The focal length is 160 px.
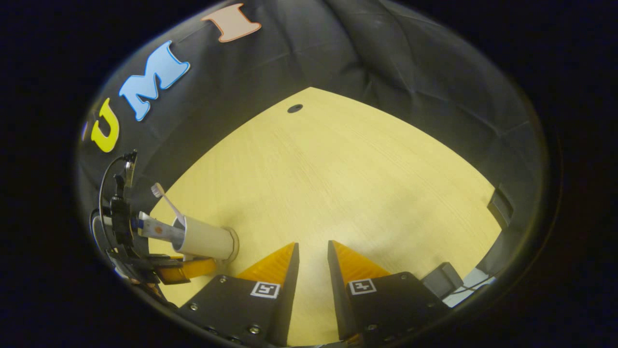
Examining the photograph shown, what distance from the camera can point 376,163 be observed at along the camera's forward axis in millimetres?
245

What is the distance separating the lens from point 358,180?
9.55 inches

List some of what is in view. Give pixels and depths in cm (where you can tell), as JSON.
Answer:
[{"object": "yellow wooden desktop", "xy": [338, 183], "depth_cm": 25.4}, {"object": "cup", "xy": [205, 239], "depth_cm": 19.6}, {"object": "small dark box", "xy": [437, 280]}, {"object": "round coaster", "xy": [236, 244], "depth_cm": 25.8}]

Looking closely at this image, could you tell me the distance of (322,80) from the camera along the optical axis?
0.50 m

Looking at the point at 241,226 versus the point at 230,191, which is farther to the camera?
the point at 230,191

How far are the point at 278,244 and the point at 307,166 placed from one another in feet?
0.55

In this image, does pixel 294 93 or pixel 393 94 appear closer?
pixel 393 94

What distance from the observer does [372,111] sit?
1.030 ft

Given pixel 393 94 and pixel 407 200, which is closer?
pixel 407 200

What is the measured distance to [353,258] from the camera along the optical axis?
110mm

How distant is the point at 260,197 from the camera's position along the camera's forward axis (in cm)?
30.2

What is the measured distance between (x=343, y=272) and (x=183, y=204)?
559mm

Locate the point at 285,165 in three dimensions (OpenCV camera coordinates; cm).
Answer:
(-4.0, -5.6, 32.3)

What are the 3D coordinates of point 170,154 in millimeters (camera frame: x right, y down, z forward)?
(-566, -164, 479)

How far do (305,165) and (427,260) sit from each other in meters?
0.27

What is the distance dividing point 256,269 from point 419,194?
230 mm

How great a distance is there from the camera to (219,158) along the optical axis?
468 mm

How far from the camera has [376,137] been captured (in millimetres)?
270
